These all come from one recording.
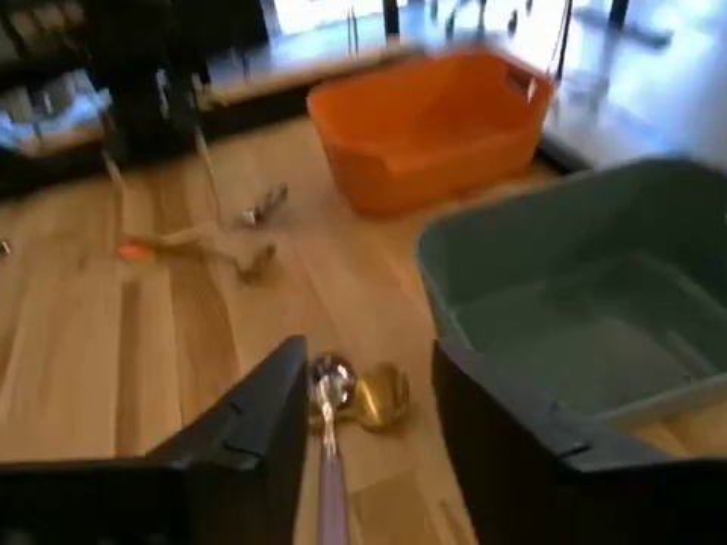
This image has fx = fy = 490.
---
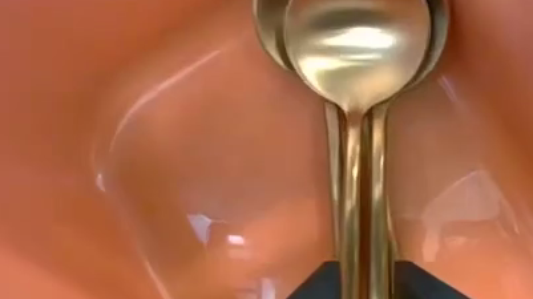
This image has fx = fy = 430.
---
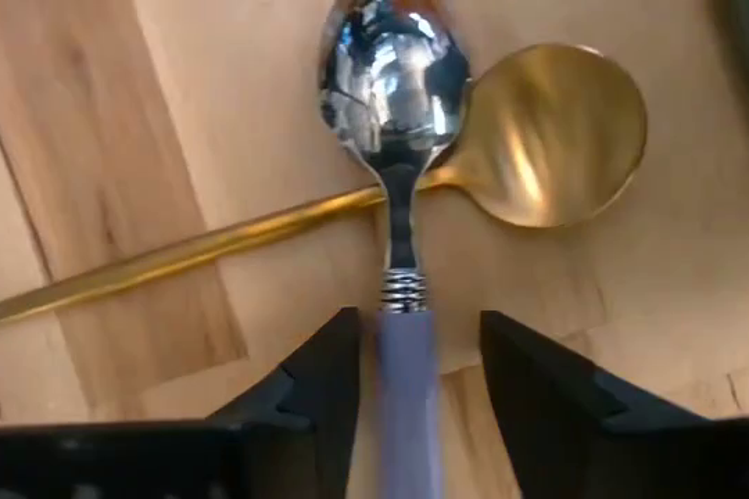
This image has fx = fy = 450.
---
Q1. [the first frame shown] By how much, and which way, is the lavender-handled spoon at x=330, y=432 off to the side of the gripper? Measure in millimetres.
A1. left by 15 mm

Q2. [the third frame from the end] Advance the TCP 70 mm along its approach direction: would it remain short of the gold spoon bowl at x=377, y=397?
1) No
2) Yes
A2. 2) Yes

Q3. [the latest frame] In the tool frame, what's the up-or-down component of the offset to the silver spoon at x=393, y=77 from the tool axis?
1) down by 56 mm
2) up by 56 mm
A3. 2) up by 56 mm

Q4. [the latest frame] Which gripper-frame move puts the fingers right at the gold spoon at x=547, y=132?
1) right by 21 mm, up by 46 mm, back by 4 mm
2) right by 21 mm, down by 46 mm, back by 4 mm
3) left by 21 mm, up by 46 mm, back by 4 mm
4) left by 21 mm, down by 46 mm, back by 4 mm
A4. 1) right by 21 mm, up by 46 mm, back by 4 mm

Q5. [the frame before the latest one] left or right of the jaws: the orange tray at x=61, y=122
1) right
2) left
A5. 2) left

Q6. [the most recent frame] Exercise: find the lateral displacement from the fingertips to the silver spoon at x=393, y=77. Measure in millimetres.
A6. left by 10 mm

